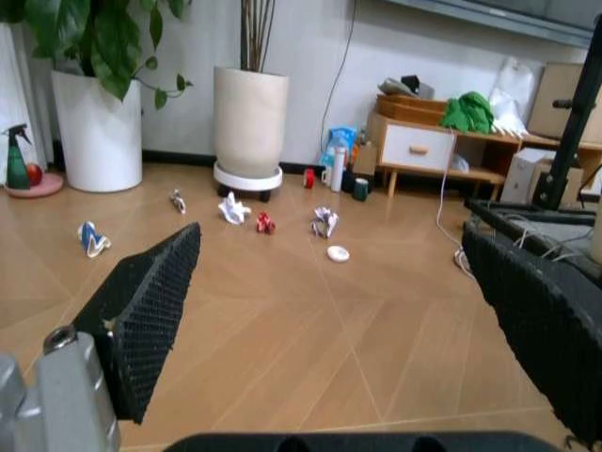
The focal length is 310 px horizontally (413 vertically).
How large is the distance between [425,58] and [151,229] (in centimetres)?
193.1

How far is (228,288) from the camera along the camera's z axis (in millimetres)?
1005

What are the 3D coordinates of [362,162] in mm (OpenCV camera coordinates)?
(400, -309, 1917)

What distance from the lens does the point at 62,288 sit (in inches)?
35.10

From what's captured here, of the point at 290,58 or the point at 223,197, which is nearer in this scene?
the point at 223,197

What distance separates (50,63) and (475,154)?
108.93 inches

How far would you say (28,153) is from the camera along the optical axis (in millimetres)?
1337

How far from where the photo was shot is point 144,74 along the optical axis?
1799 millimetres

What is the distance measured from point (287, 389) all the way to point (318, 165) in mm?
1565

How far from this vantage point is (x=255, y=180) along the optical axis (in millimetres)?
1573

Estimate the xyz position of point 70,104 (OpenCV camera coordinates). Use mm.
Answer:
(-1015, -409, 1312)

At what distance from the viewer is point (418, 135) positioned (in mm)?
1896

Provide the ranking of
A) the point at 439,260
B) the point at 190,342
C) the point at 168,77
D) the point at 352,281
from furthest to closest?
the point at 168,77 > the point at 439,260 > the point at 352,281 > the point at 190,342

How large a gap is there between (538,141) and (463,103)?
568mm

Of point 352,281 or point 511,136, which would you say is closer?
point 352,281

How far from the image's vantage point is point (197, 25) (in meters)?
1.785

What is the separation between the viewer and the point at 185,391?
26.98 inches

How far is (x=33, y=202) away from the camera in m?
1.271

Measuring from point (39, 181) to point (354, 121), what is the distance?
1.799 meters

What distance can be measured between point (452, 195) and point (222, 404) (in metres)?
2.131

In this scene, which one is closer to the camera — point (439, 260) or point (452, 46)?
point (439, 260)

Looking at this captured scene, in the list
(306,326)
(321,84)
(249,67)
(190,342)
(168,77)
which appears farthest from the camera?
(321,84)

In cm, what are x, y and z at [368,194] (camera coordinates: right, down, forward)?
(45.2, -16.3, 198.9)
